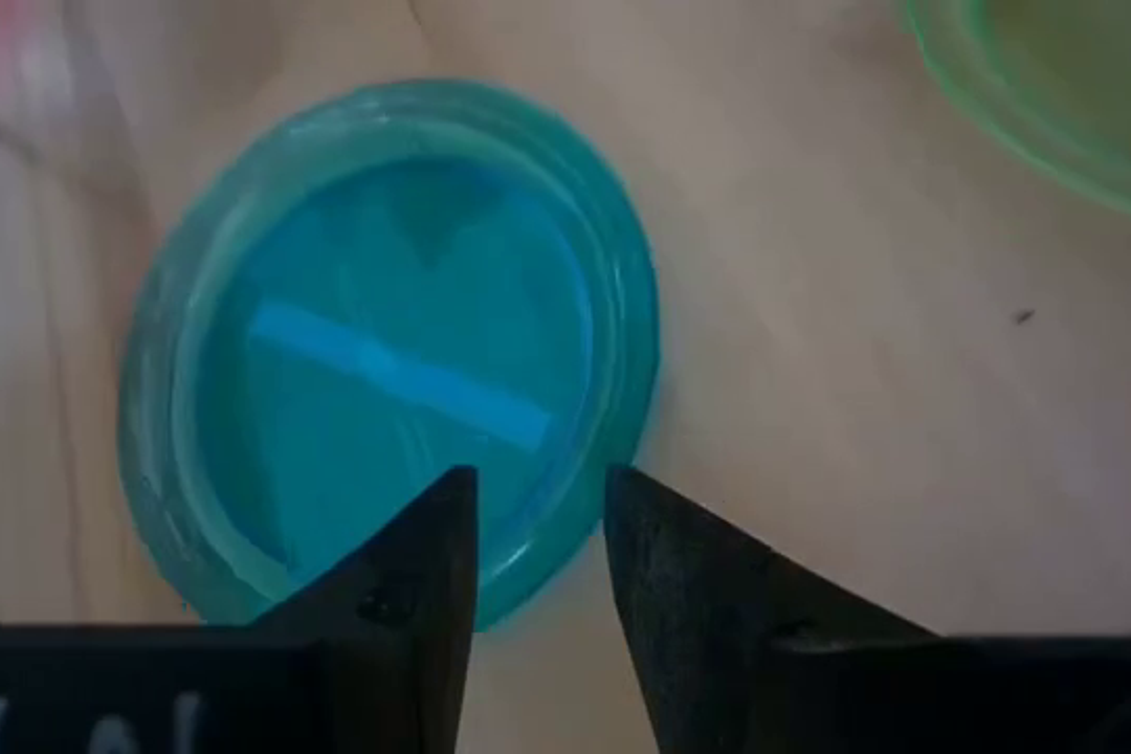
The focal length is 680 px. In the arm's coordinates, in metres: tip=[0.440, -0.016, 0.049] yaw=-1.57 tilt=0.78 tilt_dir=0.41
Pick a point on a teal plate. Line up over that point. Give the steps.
Teal plate: pixel (394, 346)
Where the gripper would land: (616, 539)
Offset right in the picture ≈ -0.052 m
Offset up in the picture ≈ 0.050 m
Picture right, in the arm's axes = (cos(yaw), sin(yaw)) = (cos(-1.57), sin(-1.57)) = (0.001, -1.000)
Picture up, in the arm's axes = (-sin(yaw), cos(yaw)) = (1.000, 0.001)
Move = offset right · picture right + offset up · picture up = -0.052 · (0.001, -1.000) + 0.050 · (1.000, 0.001) = (0.050, 0.052) m
Target = tip + move = (0.440, -0.016) + (0.050, 0.052) = (0.490, 0.036) m
Length of the move = √(0.050² + 0.052²) = 0.072 m
Already lined up (within 0.02 m)? 0.072 ≥ 0.02, so no
